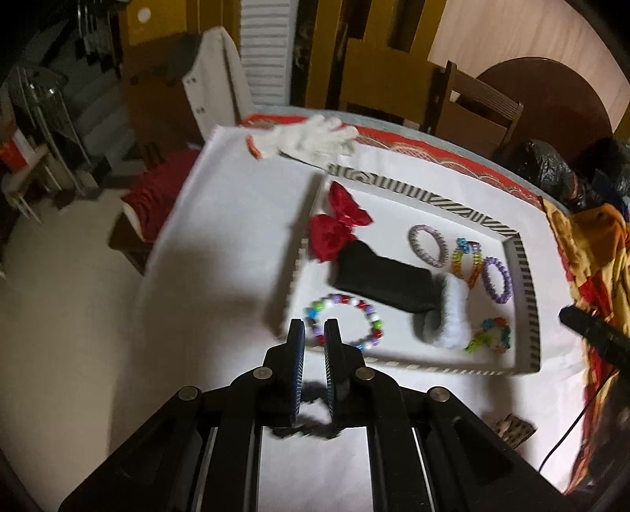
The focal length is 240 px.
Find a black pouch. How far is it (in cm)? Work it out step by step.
Pixel: (399, 285)
Opposite edges: (380, 302), (393, 260)
Span in pixels = sqrt((393 - 380)^2 + (302 - 260)^2) = 44 px
Physical span: about 4.5 cm
Distance = focal length * physical span / span in pixels = 240 * 4.5 / 44 = 24.5 cm
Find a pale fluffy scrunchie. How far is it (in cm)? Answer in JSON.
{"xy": [447, 327], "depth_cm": 20.2}
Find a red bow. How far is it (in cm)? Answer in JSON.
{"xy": [331, 233], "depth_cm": 24.6}
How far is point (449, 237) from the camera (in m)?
0.307
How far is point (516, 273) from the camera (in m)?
0.282
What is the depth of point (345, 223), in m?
0.267
